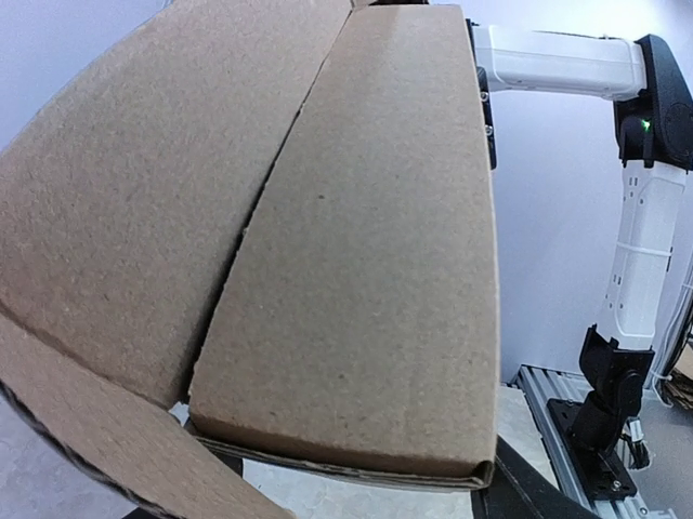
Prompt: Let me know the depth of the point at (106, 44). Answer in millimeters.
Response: The camera sees the point at (106, 44) at a depth of 449 mm.

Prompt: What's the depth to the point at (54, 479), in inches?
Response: The distance between the lens and the point at (54, 479) is 8.0 in.

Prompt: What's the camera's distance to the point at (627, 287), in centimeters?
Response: The z-distance from the camera to the point at (627, 287) is 31.2 cm.

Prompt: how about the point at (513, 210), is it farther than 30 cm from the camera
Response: Yes

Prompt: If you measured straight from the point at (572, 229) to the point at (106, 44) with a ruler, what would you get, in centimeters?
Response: The direct distance between the point at (572, 229) and the point at (106, 44) works out to 79.3 cm.

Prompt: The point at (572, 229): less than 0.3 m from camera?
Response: No

